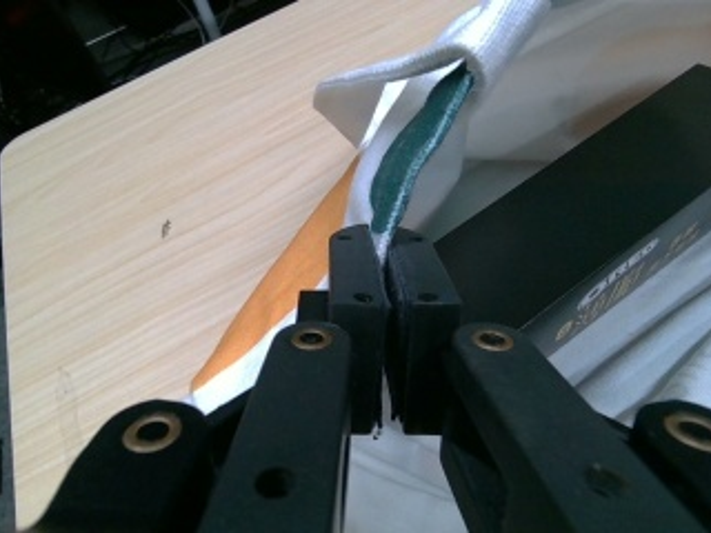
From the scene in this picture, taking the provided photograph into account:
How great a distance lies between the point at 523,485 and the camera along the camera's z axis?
0.180 feet

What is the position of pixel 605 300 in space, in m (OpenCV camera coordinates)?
(0.102, 0.014, 0.199)

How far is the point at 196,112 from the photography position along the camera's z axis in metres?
0.39

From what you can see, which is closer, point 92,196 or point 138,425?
point 138,425

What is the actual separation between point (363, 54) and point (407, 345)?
35.6cm

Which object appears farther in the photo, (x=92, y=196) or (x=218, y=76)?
(x=218, y=76)

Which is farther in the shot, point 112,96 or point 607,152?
point 112,96

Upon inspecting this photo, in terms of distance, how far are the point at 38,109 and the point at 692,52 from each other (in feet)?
6.23

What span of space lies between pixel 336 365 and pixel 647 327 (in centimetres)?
18.2

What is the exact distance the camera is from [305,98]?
36.8 centimetres

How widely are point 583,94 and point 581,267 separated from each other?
12.1 cm

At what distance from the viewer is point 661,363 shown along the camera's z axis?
18.0 cm

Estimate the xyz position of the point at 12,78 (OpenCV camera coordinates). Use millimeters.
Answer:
(-1146, -627, 1569)

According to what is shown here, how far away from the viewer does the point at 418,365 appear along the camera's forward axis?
0.08 meters

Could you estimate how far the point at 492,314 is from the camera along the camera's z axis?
6.52 inches

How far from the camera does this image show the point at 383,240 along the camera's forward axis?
110 mm

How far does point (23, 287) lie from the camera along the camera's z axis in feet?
1.00
